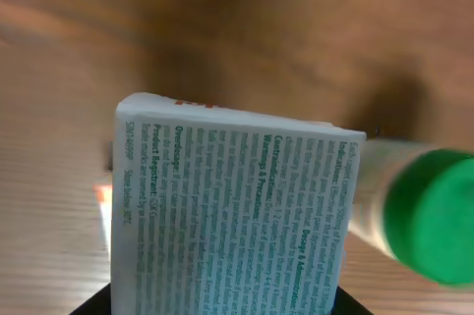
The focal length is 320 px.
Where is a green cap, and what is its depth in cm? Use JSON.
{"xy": [457, 196], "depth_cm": 15.8}
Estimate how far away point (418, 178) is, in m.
0.164
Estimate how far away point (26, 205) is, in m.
0.195
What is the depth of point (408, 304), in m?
0.270
